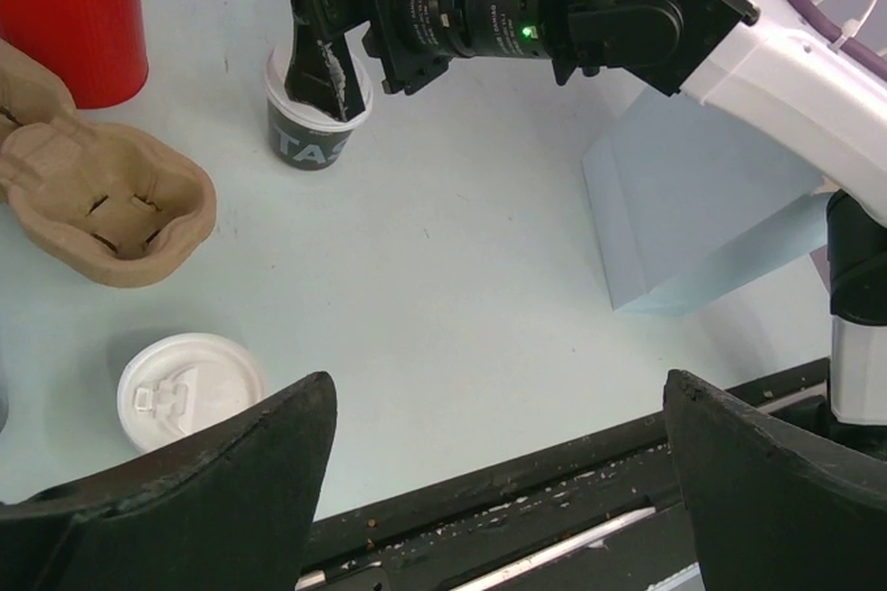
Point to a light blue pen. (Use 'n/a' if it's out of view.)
n/a
Point to a takeout coffee, then give the depth in centimeters. (Use 'n/a' if it's out of view.)
(304, 131), 47 cm
How far is it from the fingertips to the brown pulp tray? No need to be exact. (Use 'n/a' if it's out of view.)
~41 cm
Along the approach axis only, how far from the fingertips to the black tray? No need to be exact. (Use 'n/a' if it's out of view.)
n/a
